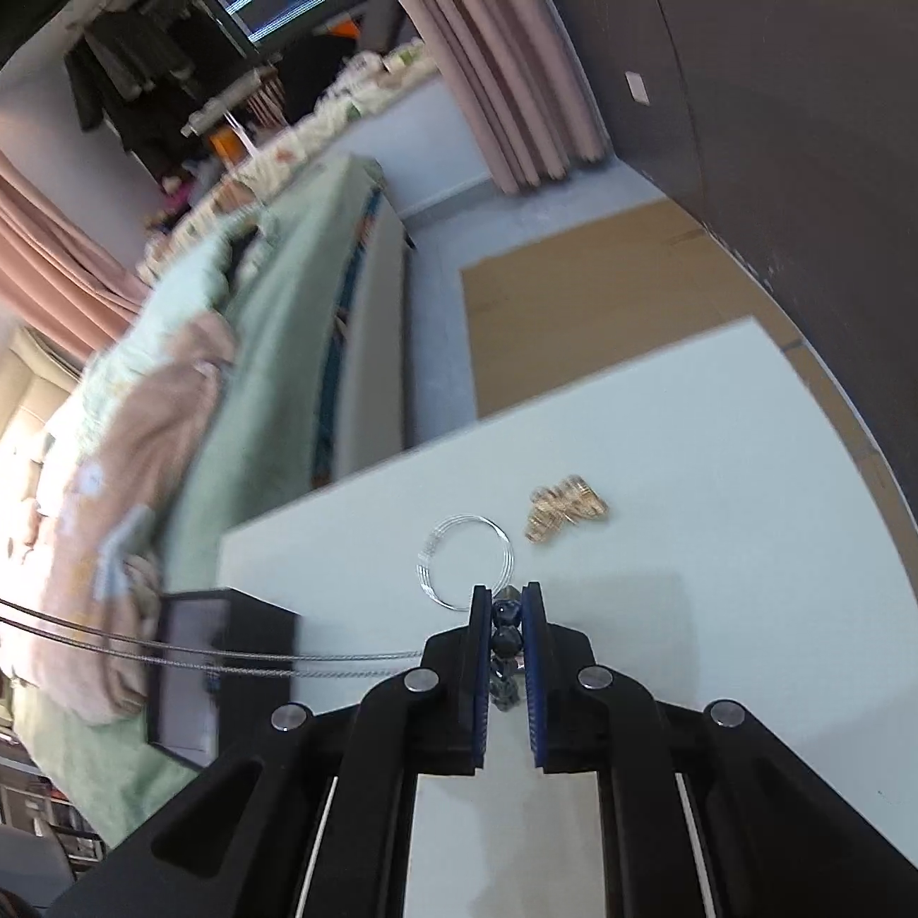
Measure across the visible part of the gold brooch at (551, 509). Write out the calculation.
True span ~ 3.7 cm
Endpoints: (527, 520), (595, 492)
Apparent span = sqrt((595 - 527)**2 + (520 - 492)**2) = 74 px
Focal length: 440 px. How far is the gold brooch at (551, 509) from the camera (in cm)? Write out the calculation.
Depth = focal length * true span / apparent span = 440 * 3.7 / 74 = 22.0 cm
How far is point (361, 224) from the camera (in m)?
0.943
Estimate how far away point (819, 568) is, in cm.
15.1
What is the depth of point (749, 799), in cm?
4.4
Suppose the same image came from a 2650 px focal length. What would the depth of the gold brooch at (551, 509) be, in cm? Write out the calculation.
Depth = focal length * true span / apparent span = 2650 * 3.7 / 74 = 132.5 cm
